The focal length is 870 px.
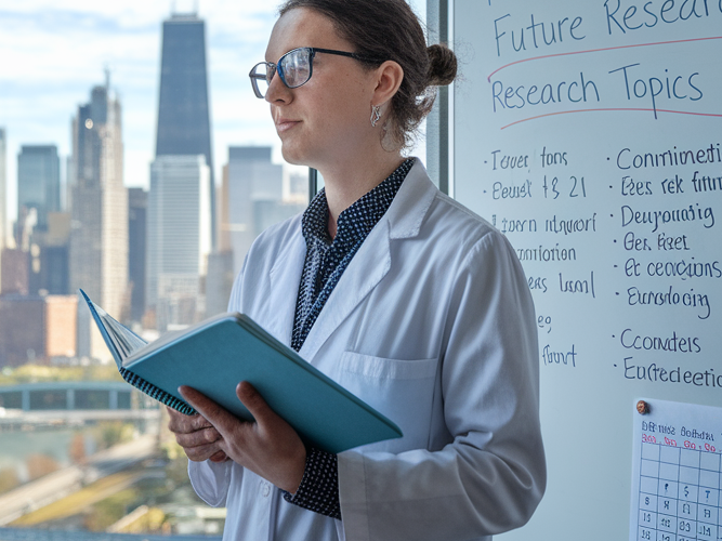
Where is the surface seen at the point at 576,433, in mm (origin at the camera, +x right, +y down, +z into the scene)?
(414, 312, 1729)

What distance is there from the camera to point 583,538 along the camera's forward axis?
1707 millimetres

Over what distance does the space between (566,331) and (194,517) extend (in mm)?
1219

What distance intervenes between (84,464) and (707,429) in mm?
2175

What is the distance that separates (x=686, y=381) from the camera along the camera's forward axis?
1.58 m

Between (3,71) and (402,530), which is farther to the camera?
(3,71)

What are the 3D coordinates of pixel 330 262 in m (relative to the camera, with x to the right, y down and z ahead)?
(-0.05, -0.01, 1.29)

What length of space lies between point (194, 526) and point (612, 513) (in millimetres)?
1179

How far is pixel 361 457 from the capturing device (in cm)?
102

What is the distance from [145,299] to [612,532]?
1811 mm

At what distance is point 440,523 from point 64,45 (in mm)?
2602

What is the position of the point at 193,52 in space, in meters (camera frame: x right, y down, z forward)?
(-0.58, -0.75, 2.93)

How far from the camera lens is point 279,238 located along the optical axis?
4.62 ft

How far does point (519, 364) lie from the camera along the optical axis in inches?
42.0

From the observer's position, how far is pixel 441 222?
3.98 ft

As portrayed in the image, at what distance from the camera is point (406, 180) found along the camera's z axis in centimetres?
128

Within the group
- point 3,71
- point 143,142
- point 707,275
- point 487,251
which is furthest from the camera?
point 143,142

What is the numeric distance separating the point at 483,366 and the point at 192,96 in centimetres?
204

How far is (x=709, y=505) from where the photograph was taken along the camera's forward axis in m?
1.53

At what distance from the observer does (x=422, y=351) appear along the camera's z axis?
3.77 feet

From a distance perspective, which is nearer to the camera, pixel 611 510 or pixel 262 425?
pixel 262 425

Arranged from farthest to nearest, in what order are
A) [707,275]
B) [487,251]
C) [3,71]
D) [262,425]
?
[3,71] > [707,275] > [487,251] > [262,425]

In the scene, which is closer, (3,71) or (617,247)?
(617,247)
